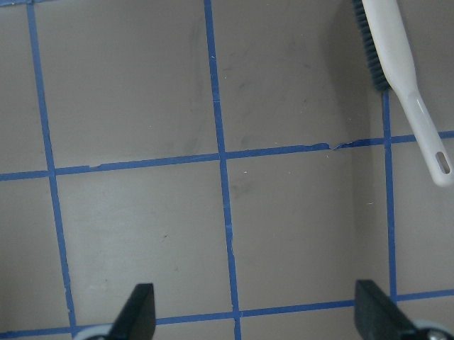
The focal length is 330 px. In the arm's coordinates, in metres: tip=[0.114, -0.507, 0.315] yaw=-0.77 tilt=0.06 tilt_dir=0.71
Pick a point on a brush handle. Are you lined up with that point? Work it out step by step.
Brush handle: pixel (437, 159)
Going straight down, the gripper lands at: (236, 202)
Gap right in the picture ~ 0.241 m
Gap up in the picture ~ 0.059 m
Picture right, in the arm's axes = (cos(yaw), sin(yaw)) = (cos(-0.77), sin(-0.77)) = (0.718, -0.696)
Picture up, in the arm's axes = (-sin(yaw), cos(yaw)) = (0.696, 0.718)
Move = gap right * picture right + gap up * picture up = 0.241 * (0.718, -0.696) + 0.059 * (0.696, 0.718) = (0.214, -0.125) m
New position = tip + move = (0.114, -0.507) + (0.214, -0.125) = (0.328, -0.632) m
Distance to move = sqrt(0.214**2 + (-0.125)**2) = 0.248 m
Lined up (within 0.02 m)? 0.248 >= 0.02, so no
